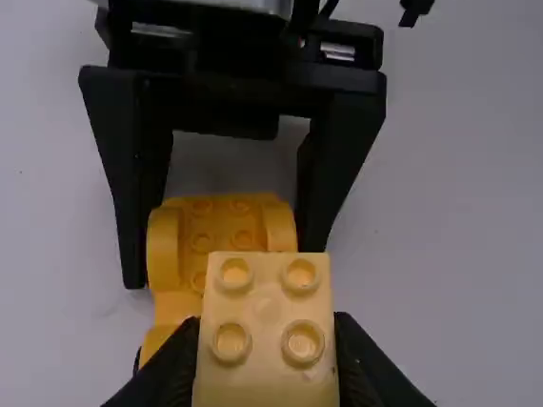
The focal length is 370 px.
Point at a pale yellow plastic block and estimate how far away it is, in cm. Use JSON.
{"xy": [268, 352], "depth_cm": 8.3}
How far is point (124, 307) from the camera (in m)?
0.151
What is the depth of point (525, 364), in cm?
15.0
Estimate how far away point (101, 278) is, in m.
0.156
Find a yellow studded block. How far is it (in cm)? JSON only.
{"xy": [189, 228], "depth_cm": 14.3}
